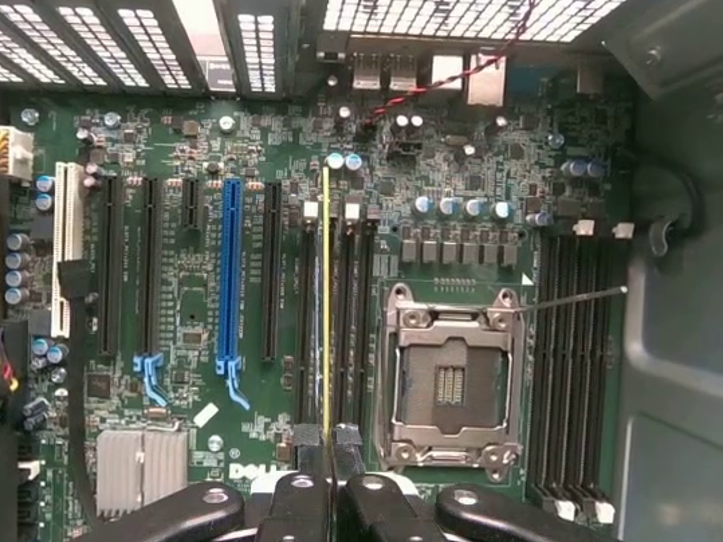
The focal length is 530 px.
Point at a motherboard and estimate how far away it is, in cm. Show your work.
Location: (286, 254)
Edges: (28, 322), (619, 302)
Apparent size = √((619 - 28)² + (322 - 302)²) = 591 px
Physical size ≈ 30.8 cm
Distance = focal length · physical size / apparent size = 530 · 30.8 / 591 = 27.6 cm
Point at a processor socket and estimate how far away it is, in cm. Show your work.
Location: (450, 366)
Edges: (444, 466), (452, 305)
Apparent size = √((452 - 444)² + (466 - 305)²) = 161 px
Physical size ≈ 8.4 cm
Distance = focal length · physical size / apparent size = 530 · 8.4 / 161 = 27.7 cm
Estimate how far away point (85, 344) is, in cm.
27.2
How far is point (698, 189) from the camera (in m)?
0.235
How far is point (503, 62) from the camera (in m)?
0.243
